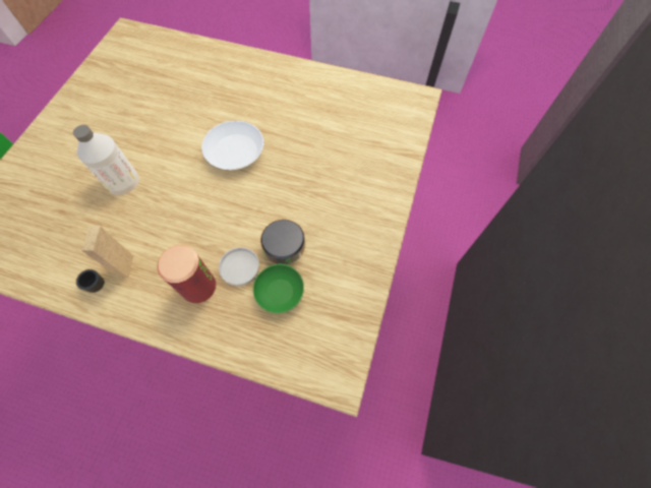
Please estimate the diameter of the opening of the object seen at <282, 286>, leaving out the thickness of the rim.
9.0 centimetres
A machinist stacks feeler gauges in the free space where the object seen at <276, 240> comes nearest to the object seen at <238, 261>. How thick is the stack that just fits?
1.5 centimetres
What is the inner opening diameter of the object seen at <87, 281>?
3.2 centimetres
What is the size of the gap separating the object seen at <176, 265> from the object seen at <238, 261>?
1.2 centimetres
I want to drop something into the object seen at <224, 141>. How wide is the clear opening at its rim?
13.0 centimetres
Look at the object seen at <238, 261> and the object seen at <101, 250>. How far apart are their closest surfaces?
17.3 centimetres
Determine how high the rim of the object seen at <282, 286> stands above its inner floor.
2.2 centimetres
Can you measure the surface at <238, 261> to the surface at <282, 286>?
10.0 centimetres
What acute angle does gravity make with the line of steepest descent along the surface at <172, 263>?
90°
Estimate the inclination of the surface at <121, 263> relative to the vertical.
0°
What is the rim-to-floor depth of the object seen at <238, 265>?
1.1 centimetres
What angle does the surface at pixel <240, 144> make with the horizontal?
0°
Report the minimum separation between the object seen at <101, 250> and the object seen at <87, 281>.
2.4 centimetres
